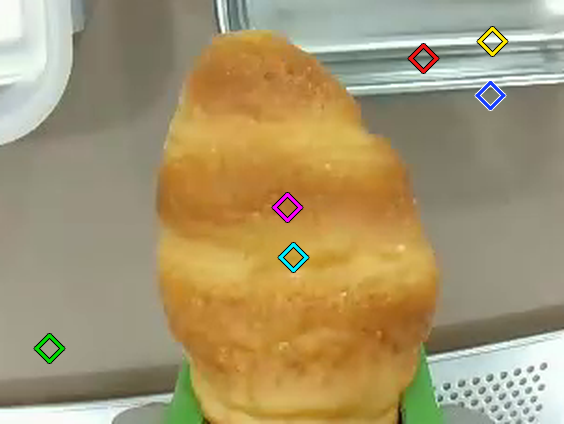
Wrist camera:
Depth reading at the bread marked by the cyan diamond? 106 millimetres
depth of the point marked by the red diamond 262 millimetres
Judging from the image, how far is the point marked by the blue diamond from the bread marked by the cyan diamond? 216 millimetres
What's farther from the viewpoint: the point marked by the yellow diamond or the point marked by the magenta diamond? the point marked by the yellow diamond
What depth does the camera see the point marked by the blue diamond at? 292 millimetres
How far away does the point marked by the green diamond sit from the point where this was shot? 302 millimetres
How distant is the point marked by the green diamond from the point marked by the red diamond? 214 millimetres
